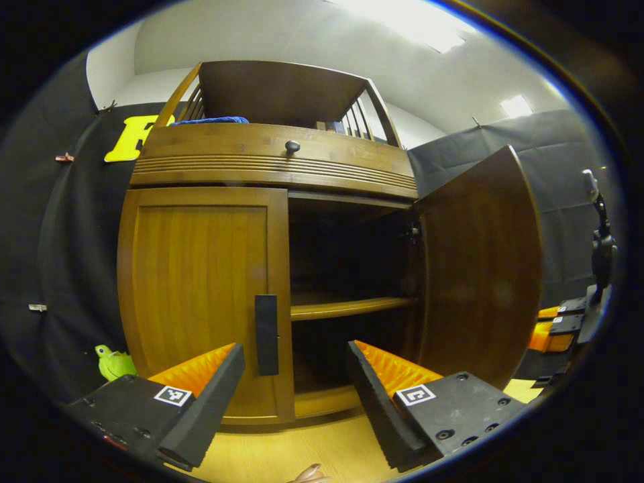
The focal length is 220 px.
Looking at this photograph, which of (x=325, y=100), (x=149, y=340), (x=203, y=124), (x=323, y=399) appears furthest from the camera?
(x=325, y=100)

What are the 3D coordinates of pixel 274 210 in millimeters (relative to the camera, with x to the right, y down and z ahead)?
(-72, -53, 316)

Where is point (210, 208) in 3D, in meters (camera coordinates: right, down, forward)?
(-0.164, -0.057, 0.284)

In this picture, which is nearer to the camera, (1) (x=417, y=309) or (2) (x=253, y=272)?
(2) (x=253, y=272)

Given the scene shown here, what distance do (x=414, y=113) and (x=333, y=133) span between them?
8.227 feet

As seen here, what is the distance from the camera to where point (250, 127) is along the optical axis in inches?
13.07

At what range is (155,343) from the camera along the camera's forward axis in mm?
224

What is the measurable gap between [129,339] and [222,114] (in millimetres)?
935

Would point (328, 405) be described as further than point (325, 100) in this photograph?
No

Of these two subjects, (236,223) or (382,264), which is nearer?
(236,223)

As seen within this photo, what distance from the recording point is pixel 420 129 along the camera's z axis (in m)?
1.975

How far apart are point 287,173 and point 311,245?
40.1 cm

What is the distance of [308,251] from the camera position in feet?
2.300

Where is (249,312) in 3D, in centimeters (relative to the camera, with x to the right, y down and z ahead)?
(-10.5, 12.1, 28.9)

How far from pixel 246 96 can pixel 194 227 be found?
70.7cm

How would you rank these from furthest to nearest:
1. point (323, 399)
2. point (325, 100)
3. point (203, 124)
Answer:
1. point (325, 100)
2. point (323, 399)
3. point (203, 124)

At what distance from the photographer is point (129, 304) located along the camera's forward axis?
8.42 inches

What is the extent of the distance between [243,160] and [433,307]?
45.5cm

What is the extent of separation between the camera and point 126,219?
230 millimetres

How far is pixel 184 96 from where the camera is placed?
29.76 inches

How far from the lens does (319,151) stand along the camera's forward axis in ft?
1.197

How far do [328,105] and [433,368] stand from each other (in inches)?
39.99

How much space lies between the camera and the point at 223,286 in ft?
0.921
